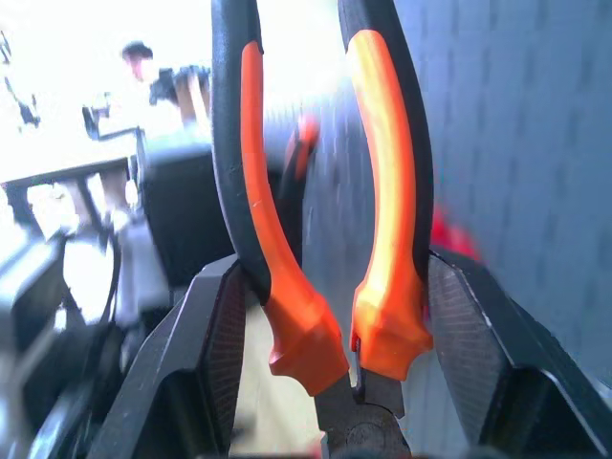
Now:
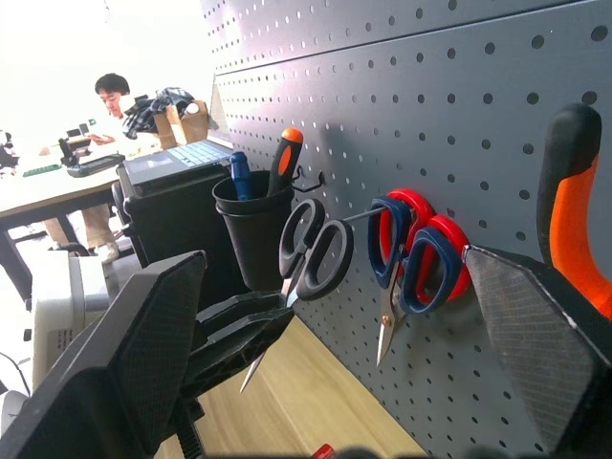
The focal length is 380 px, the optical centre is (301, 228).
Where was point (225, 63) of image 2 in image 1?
hidden
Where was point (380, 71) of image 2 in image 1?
hidden
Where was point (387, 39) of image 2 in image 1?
hidden
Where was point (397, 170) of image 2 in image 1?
hidden
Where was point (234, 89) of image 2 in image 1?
hidden
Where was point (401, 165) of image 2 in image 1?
hidden
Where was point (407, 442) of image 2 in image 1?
hidden
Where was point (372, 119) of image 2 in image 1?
hidden
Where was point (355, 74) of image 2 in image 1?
hidden
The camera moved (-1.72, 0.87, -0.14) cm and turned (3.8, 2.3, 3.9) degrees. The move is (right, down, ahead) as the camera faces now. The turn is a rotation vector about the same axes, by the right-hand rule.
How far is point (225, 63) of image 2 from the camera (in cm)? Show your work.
Match in image 1: hidden, so can't triangulate
Depth by eye ~ 57.8 cm
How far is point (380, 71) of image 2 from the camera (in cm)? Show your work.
Match in image 1: hidden, so can't triangulate
Depth by eye ~ 26.9 cm
